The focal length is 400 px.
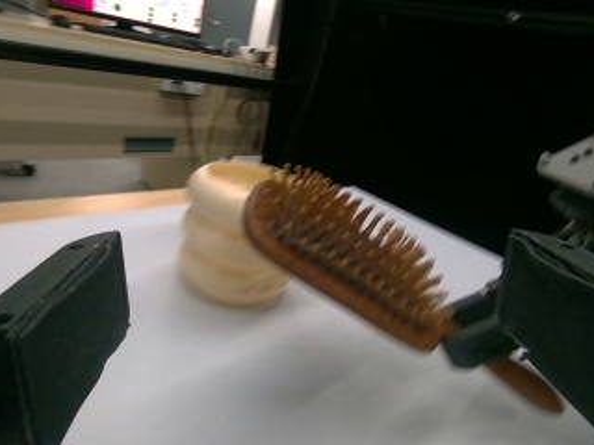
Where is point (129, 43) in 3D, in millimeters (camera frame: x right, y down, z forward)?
(-566, -603, 1313)

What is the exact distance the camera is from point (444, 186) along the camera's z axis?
1.406 m

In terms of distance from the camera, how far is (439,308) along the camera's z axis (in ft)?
0.806

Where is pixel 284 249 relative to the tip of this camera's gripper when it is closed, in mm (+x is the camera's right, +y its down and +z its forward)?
(-8, 6, 88)

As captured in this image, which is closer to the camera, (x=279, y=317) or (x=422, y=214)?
(x=279, y=317)

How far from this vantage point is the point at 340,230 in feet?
0.723

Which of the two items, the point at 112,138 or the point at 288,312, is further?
the point at 112,138

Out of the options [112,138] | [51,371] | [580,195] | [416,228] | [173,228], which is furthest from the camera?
[112,138]

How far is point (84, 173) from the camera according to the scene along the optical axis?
81.98 inches

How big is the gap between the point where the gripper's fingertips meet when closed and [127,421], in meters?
0.171

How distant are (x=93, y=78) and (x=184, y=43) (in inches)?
19.00

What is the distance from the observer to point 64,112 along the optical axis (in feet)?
4.216

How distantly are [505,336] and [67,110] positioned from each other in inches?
56.86

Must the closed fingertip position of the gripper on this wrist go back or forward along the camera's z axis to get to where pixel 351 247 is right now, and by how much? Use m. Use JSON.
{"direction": "forward", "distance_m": 0.103}

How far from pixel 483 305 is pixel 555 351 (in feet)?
0.619

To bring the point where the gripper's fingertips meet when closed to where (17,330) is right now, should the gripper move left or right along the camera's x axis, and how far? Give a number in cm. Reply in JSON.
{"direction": "left", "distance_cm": 4.2}

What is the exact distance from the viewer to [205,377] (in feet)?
0.842

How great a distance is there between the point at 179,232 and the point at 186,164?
1349 millimetres

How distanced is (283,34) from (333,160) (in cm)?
53.3

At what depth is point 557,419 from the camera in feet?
0.991

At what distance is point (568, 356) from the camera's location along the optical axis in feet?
0.255

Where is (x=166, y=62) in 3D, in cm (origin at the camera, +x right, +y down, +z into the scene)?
(-46.9, -57.4, 140.7)

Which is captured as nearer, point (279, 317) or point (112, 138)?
point (279, 317)

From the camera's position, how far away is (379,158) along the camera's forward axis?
1590mm

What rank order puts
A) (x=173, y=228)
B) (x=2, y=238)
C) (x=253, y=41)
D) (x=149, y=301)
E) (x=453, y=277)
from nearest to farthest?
(x=149, y=301) → (x=2, y=238) → (x=173, y=228) → (x=453, y=277) → (x=253, y=41)

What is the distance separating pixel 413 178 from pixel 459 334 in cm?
131.3

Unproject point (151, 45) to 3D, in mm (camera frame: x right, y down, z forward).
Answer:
(-519, -631, 1395)
